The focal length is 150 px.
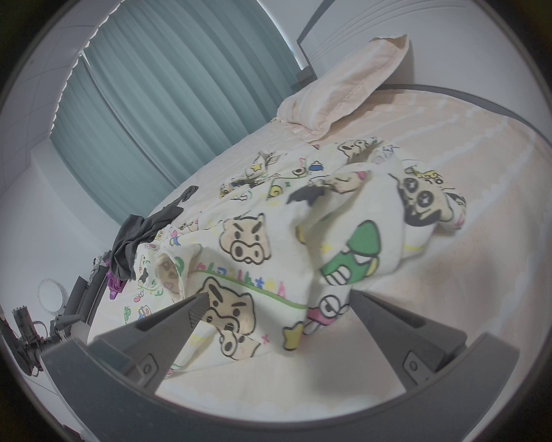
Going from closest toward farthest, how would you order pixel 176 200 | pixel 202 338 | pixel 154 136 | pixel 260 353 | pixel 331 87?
pixel 260 353 < pixel 202 338 < pixel 331 87 < pixel 176 200 < pixel 154 136

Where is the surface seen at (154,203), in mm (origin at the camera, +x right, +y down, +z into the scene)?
(-1558, -236, 1582)

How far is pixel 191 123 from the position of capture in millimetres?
1133

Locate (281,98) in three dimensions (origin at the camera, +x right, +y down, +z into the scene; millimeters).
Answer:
(51, -1146, 1145)

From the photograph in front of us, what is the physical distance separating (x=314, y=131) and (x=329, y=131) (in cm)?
4.2

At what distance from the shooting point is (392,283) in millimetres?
69

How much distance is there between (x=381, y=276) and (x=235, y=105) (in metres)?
1.546

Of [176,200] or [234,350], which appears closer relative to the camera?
[234,350]

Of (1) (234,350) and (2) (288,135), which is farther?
(2) (288,135)

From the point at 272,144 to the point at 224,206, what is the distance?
0.932ft

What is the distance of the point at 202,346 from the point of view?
4.33 inches

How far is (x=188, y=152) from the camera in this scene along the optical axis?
129.9cm

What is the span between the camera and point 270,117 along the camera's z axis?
1.244 metres

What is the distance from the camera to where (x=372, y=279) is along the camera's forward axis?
79 mm

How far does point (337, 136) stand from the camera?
0.897 feet

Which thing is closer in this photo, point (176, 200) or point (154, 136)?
point (176, 200)

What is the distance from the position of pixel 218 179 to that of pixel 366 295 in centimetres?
52.2

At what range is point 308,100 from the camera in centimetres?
31.9

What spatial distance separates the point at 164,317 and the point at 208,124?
1.581m

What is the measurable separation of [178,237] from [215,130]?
1.358 meters

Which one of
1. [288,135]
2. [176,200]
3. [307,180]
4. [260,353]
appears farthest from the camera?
[176,200]

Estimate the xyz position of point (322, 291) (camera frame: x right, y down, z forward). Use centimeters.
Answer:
(3.1, 4.6, 9.1)

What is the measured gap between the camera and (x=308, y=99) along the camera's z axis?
0.316 meters
